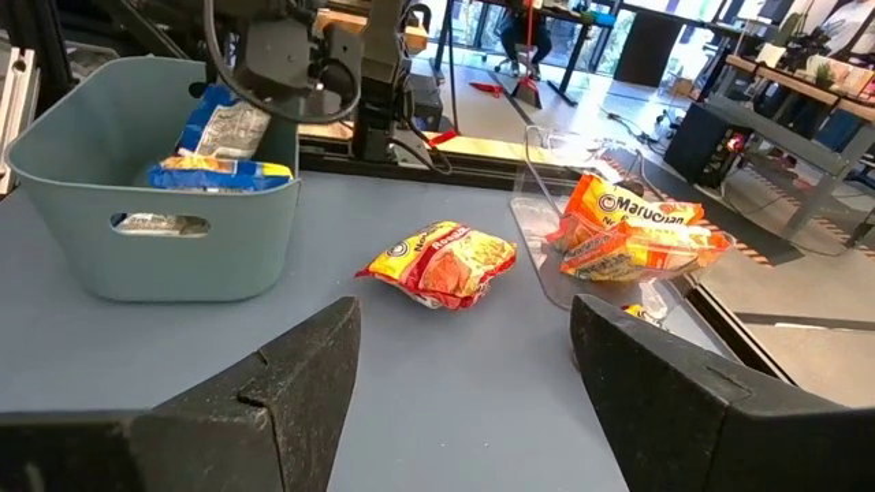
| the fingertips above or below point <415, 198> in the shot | below |
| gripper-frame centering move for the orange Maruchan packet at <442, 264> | 4 millimetres to the left; 99 millimetres down |
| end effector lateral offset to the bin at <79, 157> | 301 millimetres to the left |
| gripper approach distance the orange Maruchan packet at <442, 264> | 263 millimetres |
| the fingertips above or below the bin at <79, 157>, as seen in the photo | below |
